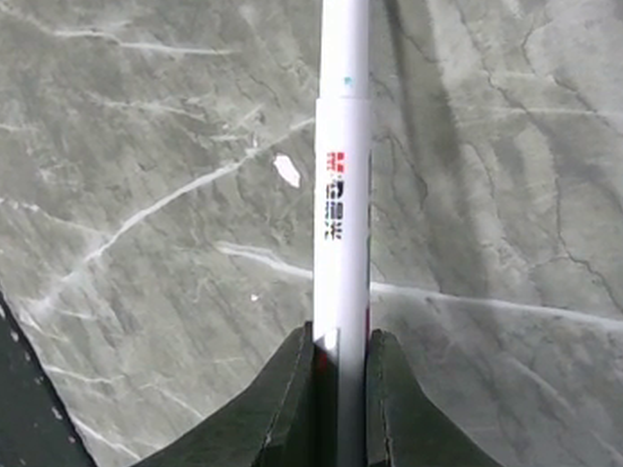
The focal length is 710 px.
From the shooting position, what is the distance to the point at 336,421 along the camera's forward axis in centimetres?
12.5

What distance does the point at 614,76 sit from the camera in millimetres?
118

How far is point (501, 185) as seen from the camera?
0.136m

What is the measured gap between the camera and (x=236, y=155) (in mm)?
169

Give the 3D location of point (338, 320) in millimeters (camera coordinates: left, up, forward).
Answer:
(-5, -15, 124)

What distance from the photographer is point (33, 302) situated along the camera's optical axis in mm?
239

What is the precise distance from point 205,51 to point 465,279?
0.077 meters

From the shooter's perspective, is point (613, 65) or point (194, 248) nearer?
point (613, 65)

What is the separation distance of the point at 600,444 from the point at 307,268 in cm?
7.7

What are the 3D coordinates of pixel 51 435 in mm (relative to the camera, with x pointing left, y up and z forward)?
(95, -74, 263)

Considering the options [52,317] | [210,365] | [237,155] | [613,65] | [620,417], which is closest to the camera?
[613,65]

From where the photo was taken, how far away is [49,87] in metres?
0.195

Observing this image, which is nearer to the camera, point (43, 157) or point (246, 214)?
point (246, 214)

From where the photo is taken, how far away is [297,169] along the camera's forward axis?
0.161 metres

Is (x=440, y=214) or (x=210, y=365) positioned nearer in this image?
(x=440, y=214)

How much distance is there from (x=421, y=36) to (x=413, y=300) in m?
0.057

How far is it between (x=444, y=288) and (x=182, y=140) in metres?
0.074

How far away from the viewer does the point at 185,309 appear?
19.9cm

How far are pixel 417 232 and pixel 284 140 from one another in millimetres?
36

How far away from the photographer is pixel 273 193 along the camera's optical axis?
0.167 metres

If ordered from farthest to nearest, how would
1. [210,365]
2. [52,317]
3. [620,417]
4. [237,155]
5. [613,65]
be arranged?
1. [52,317]
2. [210,365]
3. [237,155]
4. [620,417]
5. [613,65]

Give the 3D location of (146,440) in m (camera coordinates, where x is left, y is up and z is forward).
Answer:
(0.054, -0.068, 0.235)

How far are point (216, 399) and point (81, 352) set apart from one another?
0.181 ft
